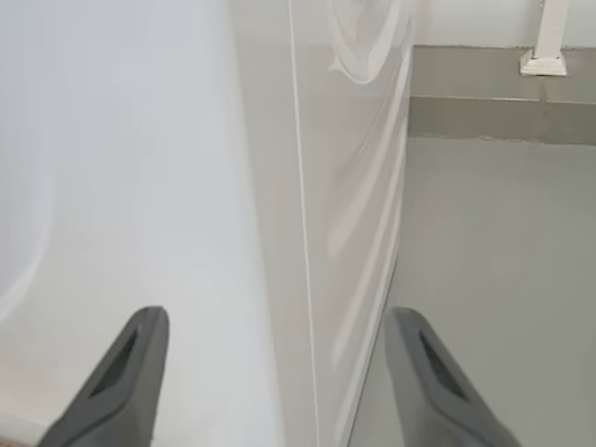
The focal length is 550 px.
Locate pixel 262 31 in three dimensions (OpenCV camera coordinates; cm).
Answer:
(-1.1, -5.6, 16.3)

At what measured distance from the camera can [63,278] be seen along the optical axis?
0.771ft

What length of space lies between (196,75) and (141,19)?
2.1 cm

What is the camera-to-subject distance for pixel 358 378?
0.47 meters

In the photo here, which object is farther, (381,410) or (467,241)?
(467,241)

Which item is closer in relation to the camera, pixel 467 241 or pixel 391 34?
pixel 391 34

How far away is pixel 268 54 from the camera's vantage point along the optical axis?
0.17 metres

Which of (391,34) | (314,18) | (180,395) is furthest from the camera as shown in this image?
(391,34)

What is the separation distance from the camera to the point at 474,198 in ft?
2.53

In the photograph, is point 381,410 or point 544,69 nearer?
point 381,410

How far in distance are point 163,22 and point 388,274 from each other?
1.542 feet

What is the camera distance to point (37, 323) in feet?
0.86

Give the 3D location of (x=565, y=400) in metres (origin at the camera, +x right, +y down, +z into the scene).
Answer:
(0.243, 0.163, 0.516)

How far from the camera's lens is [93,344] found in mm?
260

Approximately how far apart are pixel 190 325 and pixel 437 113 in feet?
2.42

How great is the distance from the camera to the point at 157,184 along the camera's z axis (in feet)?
0.61

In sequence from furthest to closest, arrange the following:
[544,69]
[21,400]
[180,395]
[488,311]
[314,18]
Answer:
[544,69] → [488,311] → [21,400] → [180,395] → [314,18]

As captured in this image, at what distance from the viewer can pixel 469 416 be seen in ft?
0.25

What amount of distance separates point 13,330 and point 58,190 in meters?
0.12

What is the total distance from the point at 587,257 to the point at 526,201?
11.9 centimetres

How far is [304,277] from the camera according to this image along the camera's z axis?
0.25 m

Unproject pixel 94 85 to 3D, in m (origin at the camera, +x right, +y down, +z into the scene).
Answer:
(-0.064, -0.043, 0.168)

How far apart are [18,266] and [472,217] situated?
601 mm
